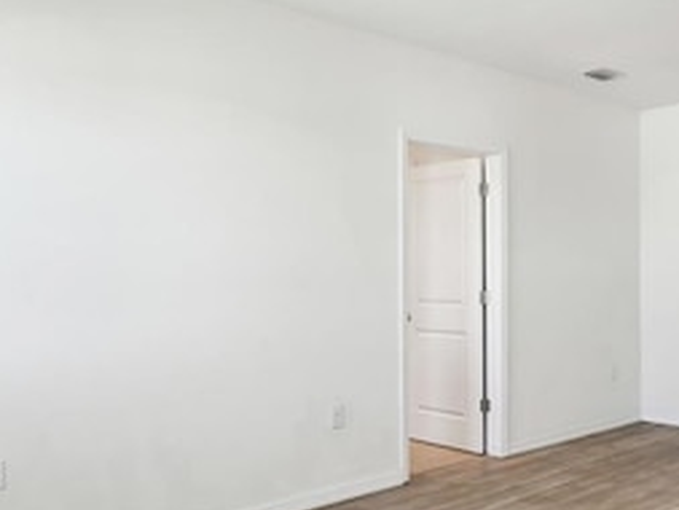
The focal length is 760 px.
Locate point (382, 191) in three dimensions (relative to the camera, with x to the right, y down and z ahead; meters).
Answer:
(0.29, -0.37, 4.58)

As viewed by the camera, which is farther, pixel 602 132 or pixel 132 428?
pixel 602 132

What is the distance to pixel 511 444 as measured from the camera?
5.19 metres

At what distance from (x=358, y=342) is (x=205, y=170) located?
1294 millimetres

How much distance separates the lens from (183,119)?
3.89m

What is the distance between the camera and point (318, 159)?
433cm

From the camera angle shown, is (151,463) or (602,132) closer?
(151,463)

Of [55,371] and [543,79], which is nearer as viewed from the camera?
[55,371]

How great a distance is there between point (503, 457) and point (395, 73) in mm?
2657

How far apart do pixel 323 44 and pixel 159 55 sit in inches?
37.4

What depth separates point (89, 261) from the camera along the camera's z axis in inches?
142

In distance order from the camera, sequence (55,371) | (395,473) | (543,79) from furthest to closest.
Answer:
(543,79) > (395,473) > (55,371)

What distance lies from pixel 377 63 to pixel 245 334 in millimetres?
1787

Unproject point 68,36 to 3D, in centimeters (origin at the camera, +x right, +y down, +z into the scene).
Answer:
(-112, -94, 361)

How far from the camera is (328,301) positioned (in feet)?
14.3

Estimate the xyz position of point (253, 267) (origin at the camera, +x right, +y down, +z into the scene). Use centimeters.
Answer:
(-40, 7, 409)

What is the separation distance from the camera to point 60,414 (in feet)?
11.5

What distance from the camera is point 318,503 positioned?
167 inches

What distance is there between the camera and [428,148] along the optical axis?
516 cm

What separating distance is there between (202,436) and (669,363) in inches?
157

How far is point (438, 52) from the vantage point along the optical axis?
16.0 ft

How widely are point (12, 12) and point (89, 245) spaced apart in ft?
3.27

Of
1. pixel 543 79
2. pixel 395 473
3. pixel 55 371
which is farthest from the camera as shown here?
pixel 543 79
